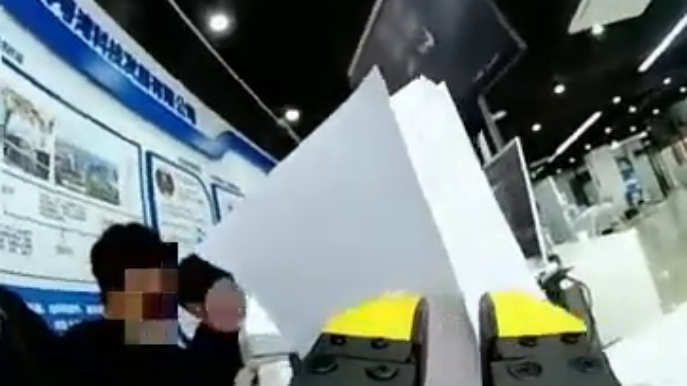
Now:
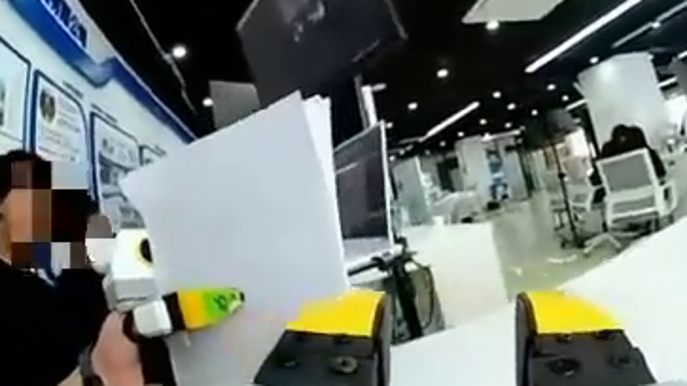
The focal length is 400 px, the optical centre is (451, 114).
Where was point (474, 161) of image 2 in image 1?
[605, 172]
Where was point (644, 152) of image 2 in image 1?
out of view
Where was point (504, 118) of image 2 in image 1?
[627, 122]
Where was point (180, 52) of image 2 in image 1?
[293, 114]
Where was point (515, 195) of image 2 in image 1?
[652, 198]
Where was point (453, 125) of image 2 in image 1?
[579, 139]
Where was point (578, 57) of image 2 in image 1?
[686, 44]
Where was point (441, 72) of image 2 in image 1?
[558, 88]
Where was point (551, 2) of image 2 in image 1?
out of view
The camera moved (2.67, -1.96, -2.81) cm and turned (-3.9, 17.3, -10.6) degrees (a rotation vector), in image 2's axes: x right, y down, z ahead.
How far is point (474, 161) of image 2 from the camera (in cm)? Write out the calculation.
Match in image 1: (605, 172)
Lens distortion: too large to triangulate
Depth by eye ≈ 482.2 cm
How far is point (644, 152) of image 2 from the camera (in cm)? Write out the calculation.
Match in image 1: out of view, so can't triangulate
Depth by eye ≈ 265.0 cm
